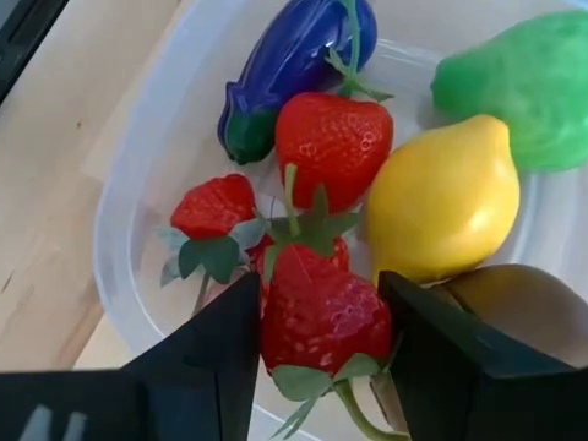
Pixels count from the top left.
If you stretched a string from the eggplant @ (298, 66) straight to the kiwi @ (524, 324), how long would it be? Tell me briefly. -> 4.0 inches
Farther one, the kiwi @ (524, 324) or pixel (355, 135)? Answer in a sentence. -> It's pixel (355, 135).
Guess how far the lemon @ (445, 197) is from the lens. Answer in a sentence. -> That's 4.3 inches.
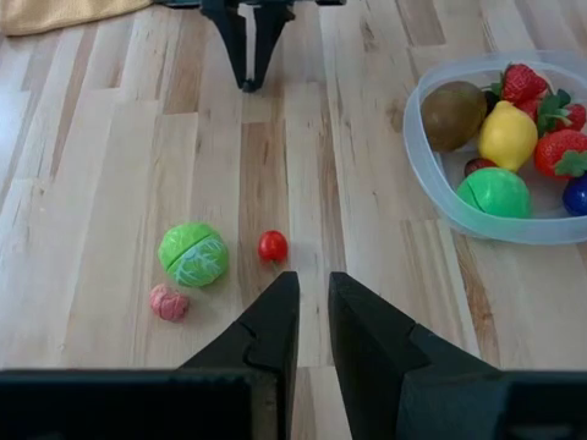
If you stretched a string from pixel (366, 203) straight to pixel (94, 88), how long would it be? Tell me briefly. -> 12.1 inches
Guess how far the red berry @ (273, 246) is from the lens. Answer in a sentence. -> That's 11.8 inches.
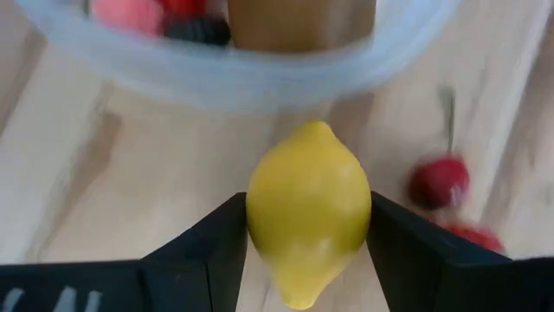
If you stretched a string from pixel (228, 263) straight to the yellow lemon @ (308, 208), how long would it be? Tell me briefly. -> 1.0 inches
Guess how far pixel (331, 113) is from the lens. Answer in a sentence. -> That's 4.9 inches.
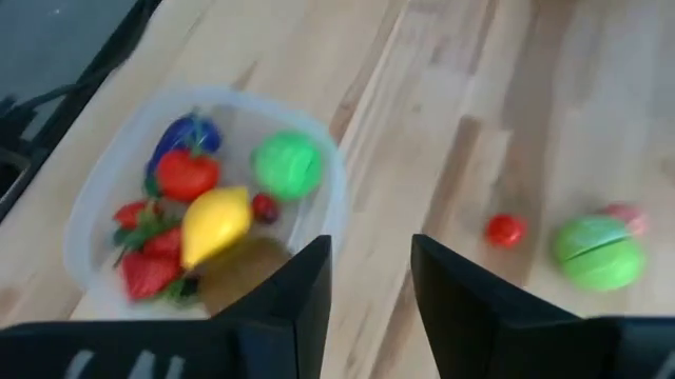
If you stretched a string from the red berry @ (505, 231) straight to pixel (44, 93), how long would it be? Tell me briefly. -> 15.9 inches
Guess how far pixel (174, 213) is from the lens. Answer in a sentence. -> That's 9.5 inches.
